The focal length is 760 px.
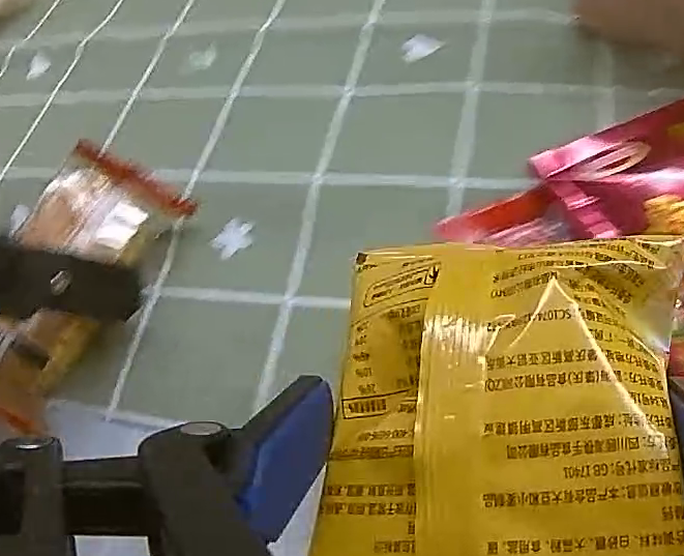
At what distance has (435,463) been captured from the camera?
11.9 cm

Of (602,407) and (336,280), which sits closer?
(602,407)

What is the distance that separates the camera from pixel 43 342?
233mm

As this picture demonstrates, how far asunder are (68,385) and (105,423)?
2.3 cm

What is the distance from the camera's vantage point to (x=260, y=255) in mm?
265

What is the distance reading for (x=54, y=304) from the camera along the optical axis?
7.61 inches

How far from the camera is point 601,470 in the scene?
109 millimetres

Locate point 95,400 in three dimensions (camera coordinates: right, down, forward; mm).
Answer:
(-83, 41, 247)

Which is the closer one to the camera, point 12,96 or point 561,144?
point 561,144

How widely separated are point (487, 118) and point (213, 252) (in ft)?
0.365

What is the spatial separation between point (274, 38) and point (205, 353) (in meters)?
0.156

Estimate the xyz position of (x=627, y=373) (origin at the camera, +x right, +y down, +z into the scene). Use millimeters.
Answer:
(44, 16, 115)

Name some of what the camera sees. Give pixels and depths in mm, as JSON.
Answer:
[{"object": "yellow snack bag", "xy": [511, 421], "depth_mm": 117}]

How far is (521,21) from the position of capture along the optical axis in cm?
30.8

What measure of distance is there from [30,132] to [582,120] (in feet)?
0.801

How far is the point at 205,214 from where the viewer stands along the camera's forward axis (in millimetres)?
281

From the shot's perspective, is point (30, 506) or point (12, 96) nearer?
point (30, 506)

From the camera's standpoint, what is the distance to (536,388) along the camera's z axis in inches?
4.65
